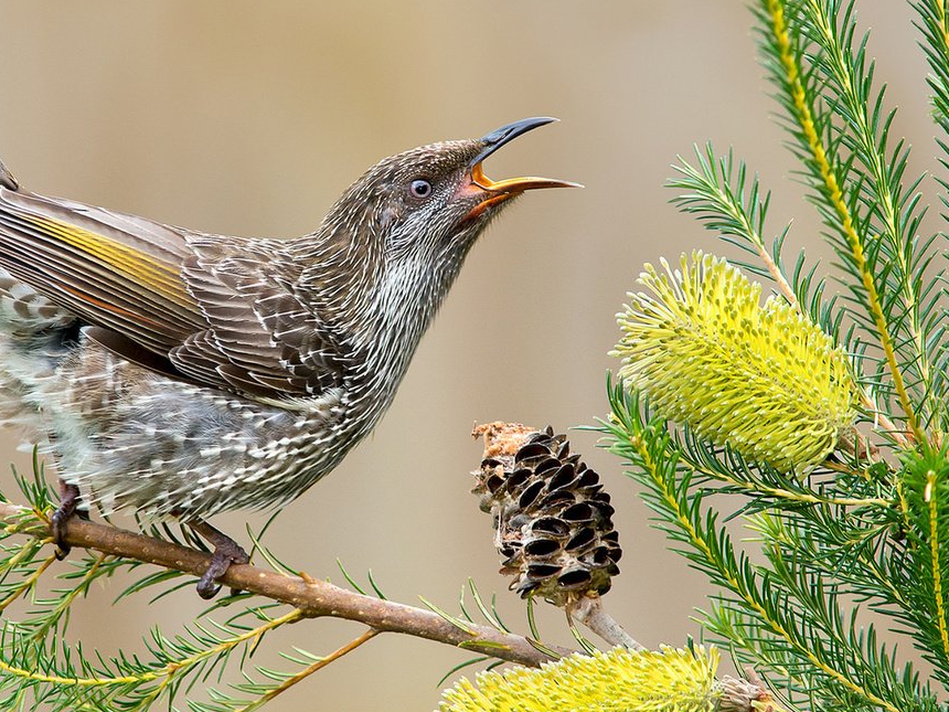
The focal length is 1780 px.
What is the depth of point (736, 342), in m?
0.395
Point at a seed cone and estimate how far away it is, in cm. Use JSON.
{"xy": [545, 513], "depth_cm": 46.2}
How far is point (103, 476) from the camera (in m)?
0.619
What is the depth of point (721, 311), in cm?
39.6
